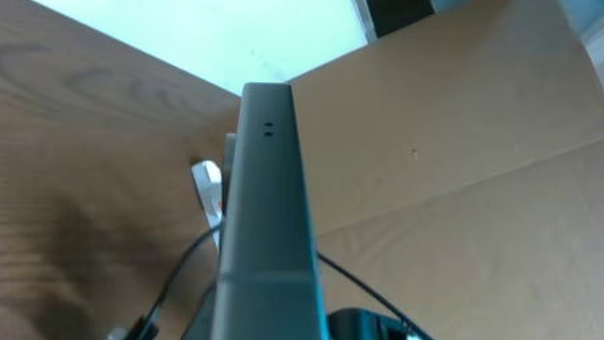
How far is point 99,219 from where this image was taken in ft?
1.63

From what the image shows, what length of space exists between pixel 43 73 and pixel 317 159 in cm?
69.8

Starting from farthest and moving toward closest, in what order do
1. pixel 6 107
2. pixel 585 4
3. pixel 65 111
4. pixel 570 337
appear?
pixel 585 4 → pixel 570 337 → pixel 65 111 → pixel 6 107

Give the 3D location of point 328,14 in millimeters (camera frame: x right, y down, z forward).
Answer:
(50, -307, 863)

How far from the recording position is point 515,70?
0.99m

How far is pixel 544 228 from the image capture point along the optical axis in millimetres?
956

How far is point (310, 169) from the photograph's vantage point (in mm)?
1097

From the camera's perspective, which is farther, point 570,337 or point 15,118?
point 570,337

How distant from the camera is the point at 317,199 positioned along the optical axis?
108.2 centimetres

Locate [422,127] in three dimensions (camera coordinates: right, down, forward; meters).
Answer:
(0.276, -0.099, 1.032)

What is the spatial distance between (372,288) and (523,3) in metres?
0.72

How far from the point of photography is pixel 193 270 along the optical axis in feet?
2.13

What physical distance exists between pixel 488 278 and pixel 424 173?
26.2 cm

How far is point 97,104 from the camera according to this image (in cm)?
56.9

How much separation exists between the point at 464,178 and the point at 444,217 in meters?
0.10

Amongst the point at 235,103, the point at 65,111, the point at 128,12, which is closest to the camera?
the point at 65,111

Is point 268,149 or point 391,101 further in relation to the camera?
point 391,101

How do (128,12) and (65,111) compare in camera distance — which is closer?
(65,111)

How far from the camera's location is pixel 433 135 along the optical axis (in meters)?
1.02

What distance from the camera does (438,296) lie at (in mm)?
996

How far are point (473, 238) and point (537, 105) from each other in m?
0.32

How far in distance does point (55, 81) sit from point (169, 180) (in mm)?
229

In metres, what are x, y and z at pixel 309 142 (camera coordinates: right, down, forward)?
(0.016, -0.070, 1.106)
